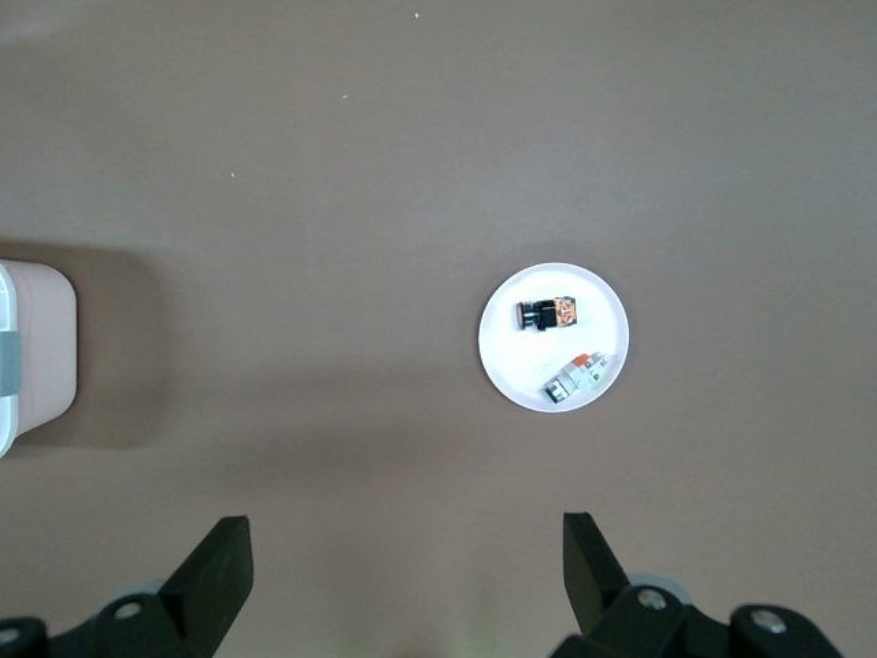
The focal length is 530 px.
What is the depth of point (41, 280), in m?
0.60
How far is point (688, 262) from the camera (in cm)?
65.8
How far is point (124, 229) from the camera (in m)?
0.66
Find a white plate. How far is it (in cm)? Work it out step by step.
Location: (518, 357)
Endpoints: (478, 337), (628, 337)
Span in pixels = 628 − 478 = 150 px
Physical span ≈ 18.5 cm
Depth = focal length × physical span ÷ span in pixels = 530 × 18.5 ÷ 150 = 65.4 cm
